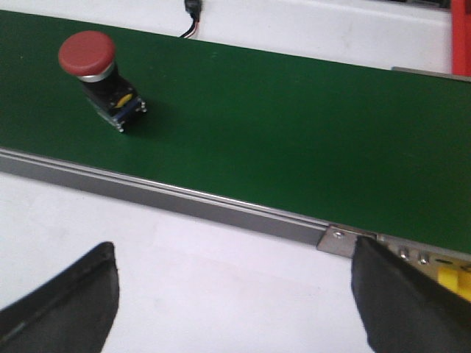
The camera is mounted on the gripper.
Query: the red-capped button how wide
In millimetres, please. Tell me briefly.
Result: Looks like 33 millimetres.
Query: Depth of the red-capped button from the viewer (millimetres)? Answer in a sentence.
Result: The red-capped button sits about 227 millimetres away.
